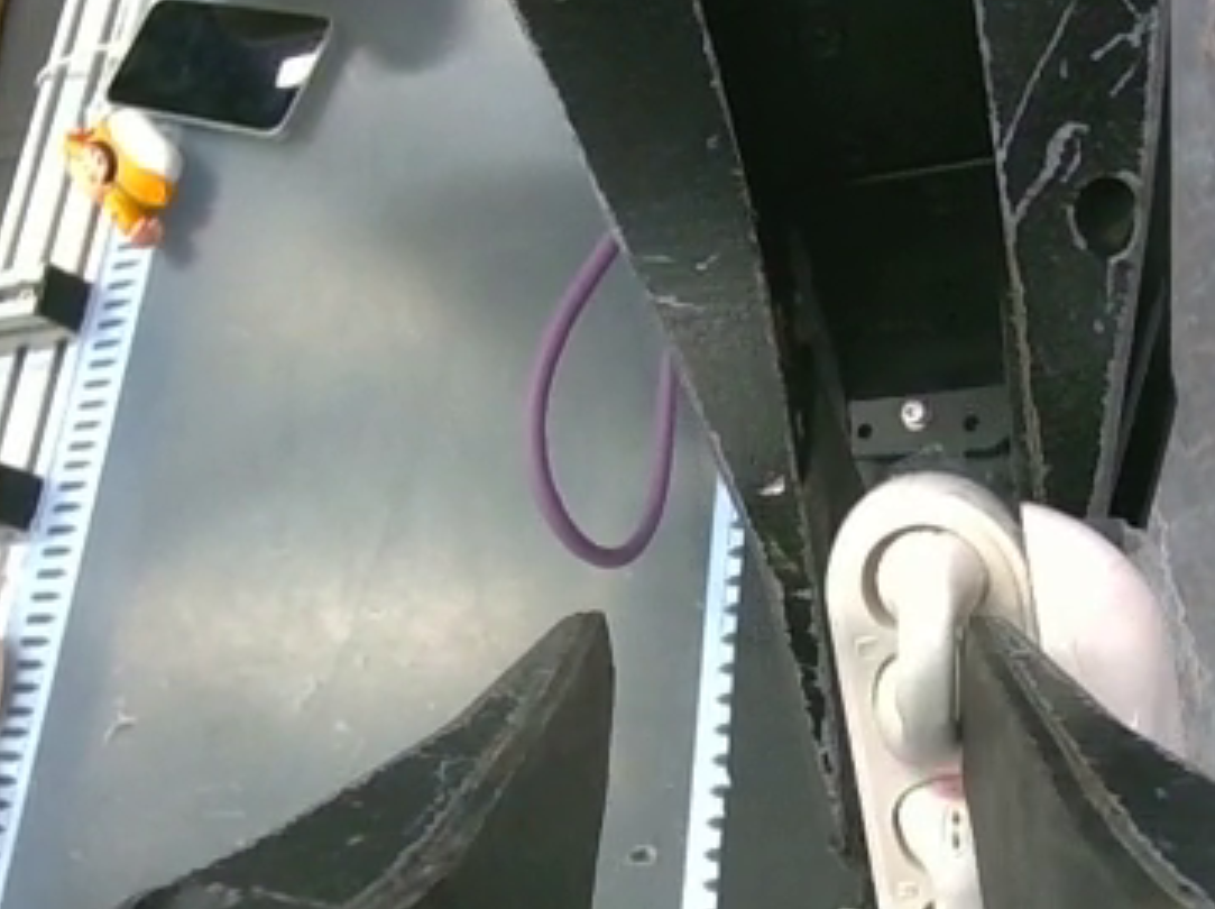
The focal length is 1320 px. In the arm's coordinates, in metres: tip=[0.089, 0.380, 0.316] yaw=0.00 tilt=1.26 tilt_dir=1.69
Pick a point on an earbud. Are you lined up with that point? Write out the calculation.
Earbud: pixel (920, 627)
Spot straight below the gripper: (827, 675)
Gap right in the image ≈ 0.013 m
Gap up in the image ≈ 0.004 m
Image right, in the arm's axes = (cos(yaw), sin(yaw)) = (cos(0.00), sin(0.00)) = (1.000, 0.000)
Image up, in the arm's axes = (-sin(yaw), cos(yaw)) = (0.000, 1.000)
Move = gap right × image right + gap up × image up = 0.013 × (1.000, 0.000) + 0.004 × (0.000, 1.000) = (0.013, 0.004) m
New position = tip + move = (0.089, 0.380) + (0.013, 0.004) = (0.102, 0.384) m
Length of the move = √(0.013² + 0.004²) = 0.014 m
Lined up (within 0.02 m)? 0.014 < 0.02, so yes
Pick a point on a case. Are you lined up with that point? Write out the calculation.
Case: pixel (913, 836)
Spot straight below the gripper: (827, 675)
Gap right in the image ≈ 0.008 m
Gap up in the image ≈ -0.018 m
Image right, in the arm's axes = (cos(yaw), sin(yaw)) = (cos(0.00), sin(0.00)) = (1.000, 0.000)
Image up, in the arm's axes = (-sin(yaw), cos(yaw)) = (0.000, 1.000)
Move = gap right × image right + gap up × image up = 0.008 × (1.000, 0.000) + (-0.018) × (0.000, 1.000) = (0.008, -0.018) m
New position = tip + move = (0.089, 0.380) + (0.008, -0.018) = (0.097, 0.362) m
Length of the move = √(0.008² + (-0.018)²) = 0.01970 m
Lined up (within 0.02 m)? 0.01970 < 0.02, so yes
